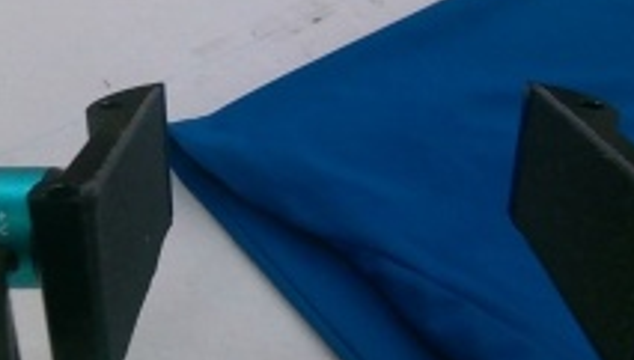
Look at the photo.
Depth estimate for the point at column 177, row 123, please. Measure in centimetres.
22.5
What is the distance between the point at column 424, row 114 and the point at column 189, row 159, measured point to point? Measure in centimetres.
8.9
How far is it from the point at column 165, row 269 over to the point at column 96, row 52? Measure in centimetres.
11.1
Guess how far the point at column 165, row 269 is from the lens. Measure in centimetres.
19.5
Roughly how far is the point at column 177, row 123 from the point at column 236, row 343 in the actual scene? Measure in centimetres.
8.3
